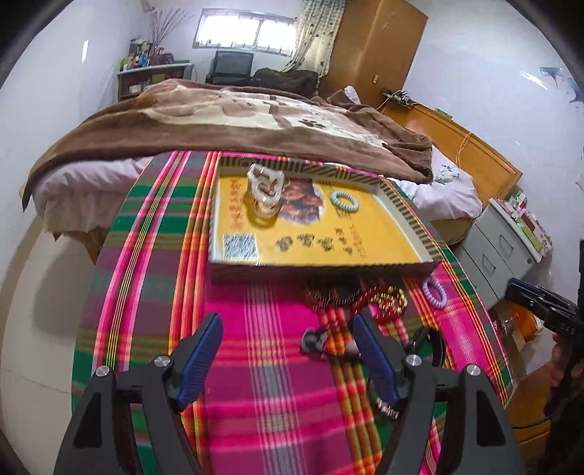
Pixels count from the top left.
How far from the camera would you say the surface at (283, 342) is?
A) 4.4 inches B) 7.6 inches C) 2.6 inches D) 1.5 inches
B)
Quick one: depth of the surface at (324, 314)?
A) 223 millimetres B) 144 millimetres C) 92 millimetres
A)
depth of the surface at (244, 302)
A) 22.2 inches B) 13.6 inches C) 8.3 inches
C)
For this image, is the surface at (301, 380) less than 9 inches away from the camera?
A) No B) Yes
B)
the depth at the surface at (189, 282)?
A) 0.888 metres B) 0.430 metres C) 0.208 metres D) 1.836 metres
C)
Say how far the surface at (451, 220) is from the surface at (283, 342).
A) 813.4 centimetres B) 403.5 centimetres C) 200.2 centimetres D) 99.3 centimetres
D)
